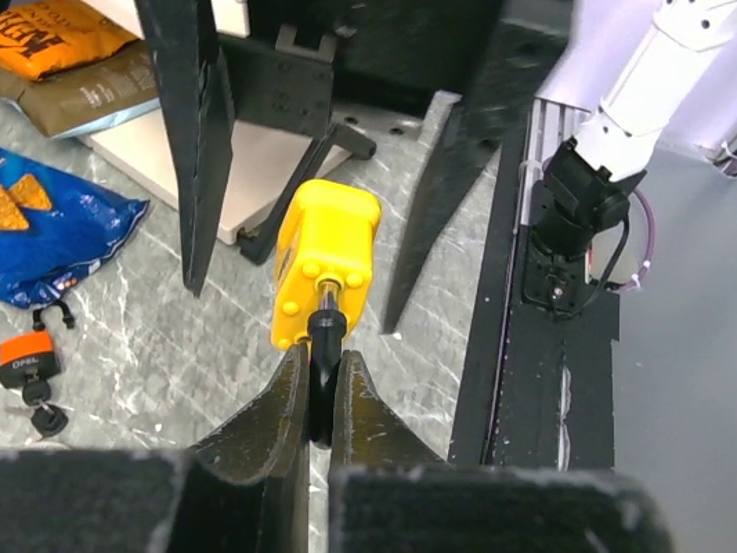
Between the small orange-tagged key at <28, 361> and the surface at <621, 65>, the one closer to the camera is the small orange-tagged key at <28, 361>.
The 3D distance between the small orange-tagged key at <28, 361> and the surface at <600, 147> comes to twenty-two inches.
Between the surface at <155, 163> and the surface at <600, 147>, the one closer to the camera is the surface at <600, 147>.
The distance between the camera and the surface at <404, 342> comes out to twenty-two inches.
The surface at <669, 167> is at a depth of thirty-one inches.
